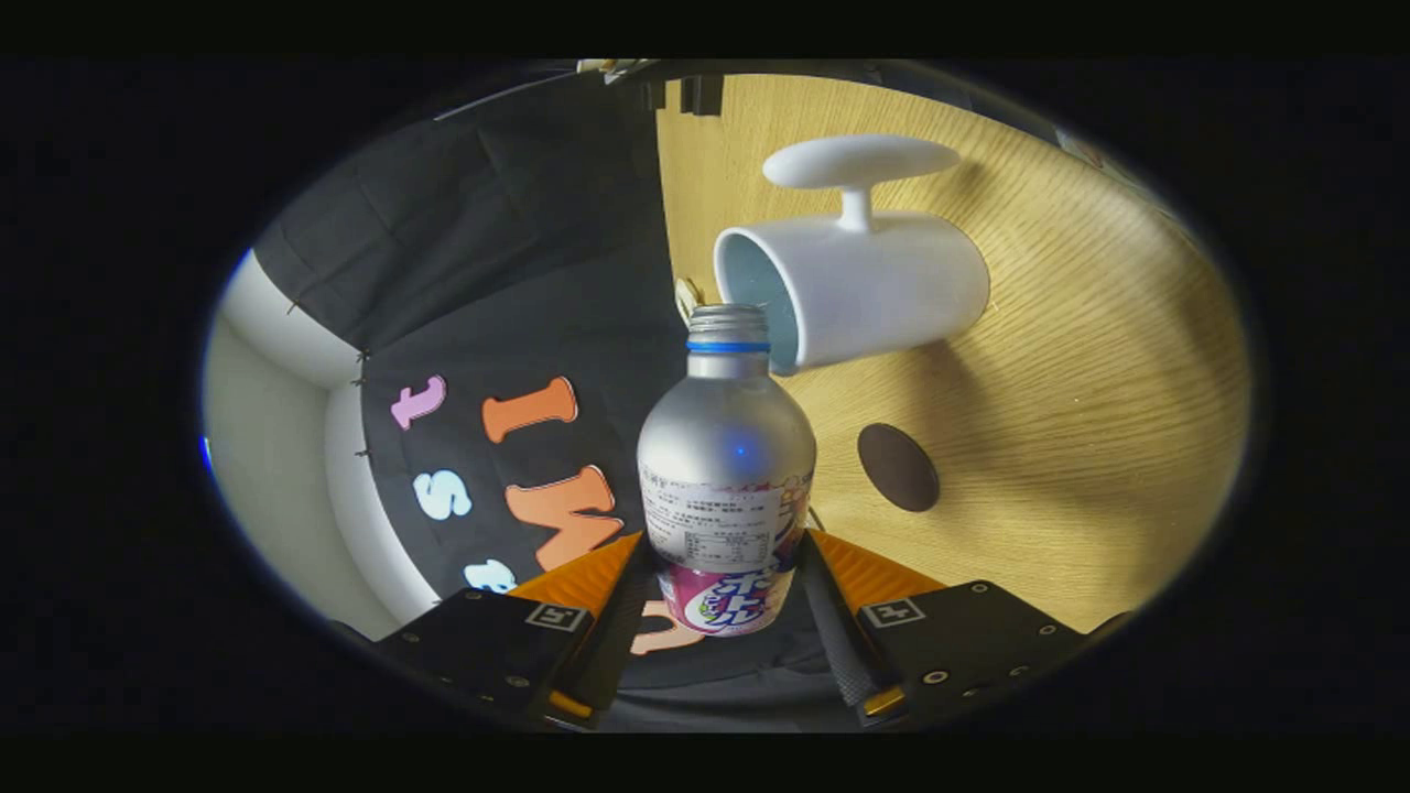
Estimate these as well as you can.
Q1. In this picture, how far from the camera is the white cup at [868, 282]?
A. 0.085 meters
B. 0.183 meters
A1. A. 0.085 meters

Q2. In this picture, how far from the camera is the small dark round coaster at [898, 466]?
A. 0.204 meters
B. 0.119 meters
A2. A. 0.204 meters

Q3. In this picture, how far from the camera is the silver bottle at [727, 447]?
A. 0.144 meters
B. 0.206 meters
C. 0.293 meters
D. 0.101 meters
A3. D. 0.101 meters

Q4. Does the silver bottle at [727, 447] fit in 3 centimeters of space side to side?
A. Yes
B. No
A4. B. No

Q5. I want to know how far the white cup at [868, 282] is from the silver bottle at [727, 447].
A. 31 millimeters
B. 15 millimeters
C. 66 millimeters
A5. C. 66 millimeters

